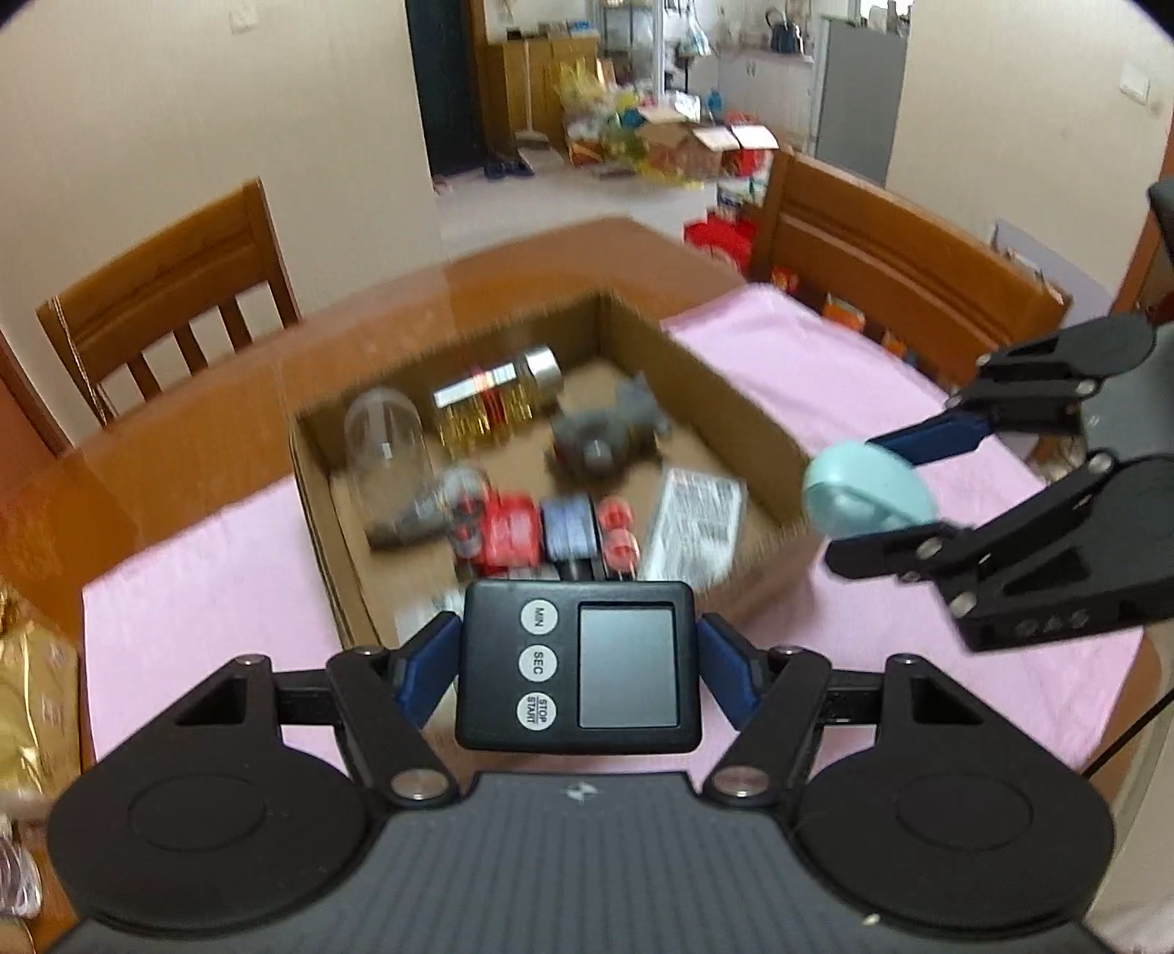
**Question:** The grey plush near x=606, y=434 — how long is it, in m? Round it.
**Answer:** 0.07 metres

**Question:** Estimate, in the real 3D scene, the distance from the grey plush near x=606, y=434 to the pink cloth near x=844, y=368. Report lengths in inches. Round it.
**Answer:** 10 inches

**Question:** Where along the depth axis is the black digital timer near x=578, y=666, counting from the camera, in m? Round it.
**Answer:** 0.13 metres

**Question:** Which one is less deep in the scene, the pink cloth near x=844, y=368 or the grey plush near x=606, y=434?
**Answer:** the grey plush

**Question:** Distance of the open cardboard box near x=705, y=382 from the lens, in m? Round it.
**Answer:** 0.34 metres

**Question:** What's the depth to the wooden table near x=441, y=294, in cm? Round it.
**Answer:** 55 centimetres

